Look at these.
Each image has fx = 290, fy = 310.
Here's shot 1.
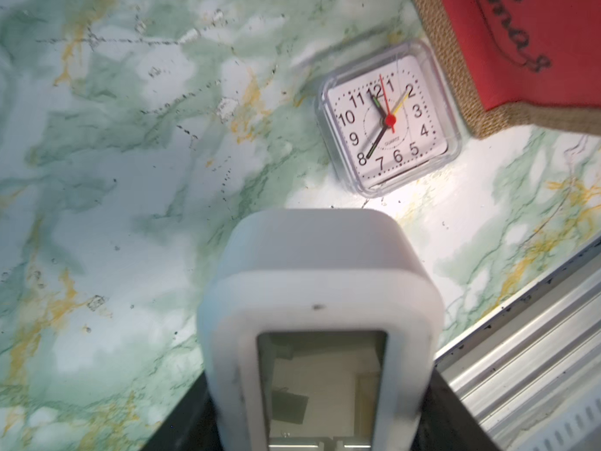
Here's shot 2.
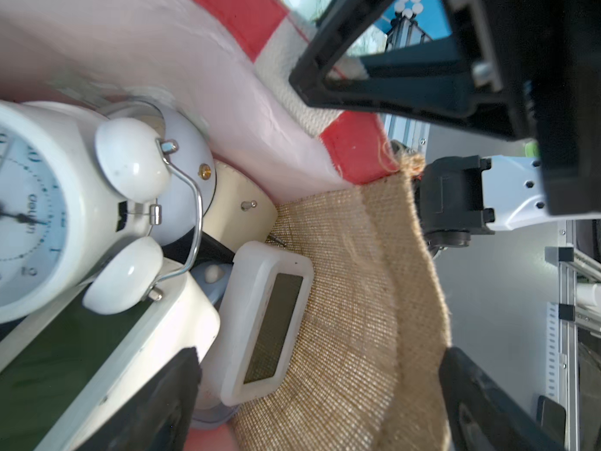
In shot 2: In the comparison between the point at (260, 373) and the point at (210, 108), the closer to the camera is the point at (210, 108).
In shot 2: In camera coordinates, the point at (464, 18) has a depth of 6.6 centimetres.
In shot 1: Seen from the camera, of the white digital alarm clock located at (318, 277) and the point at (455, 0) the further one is the point at (455, 0).
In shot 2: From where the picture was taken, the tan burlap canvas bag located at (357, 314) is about 18.2 centimetres away.
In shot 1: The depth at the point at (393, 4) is 14.6 centimetres.
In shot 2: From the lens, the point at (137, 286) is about 13.0 centimetres away.
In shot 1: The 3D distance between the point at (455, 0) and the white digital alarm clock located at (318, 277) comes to 16.3 centimetres.
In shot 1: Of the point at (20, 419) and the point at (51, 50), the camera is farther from the point at (20, 419).
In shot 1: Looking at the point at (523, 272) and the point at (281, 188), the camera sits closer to the point at (281, 188).
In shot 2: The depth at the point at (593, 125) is 5.7 centimetres.
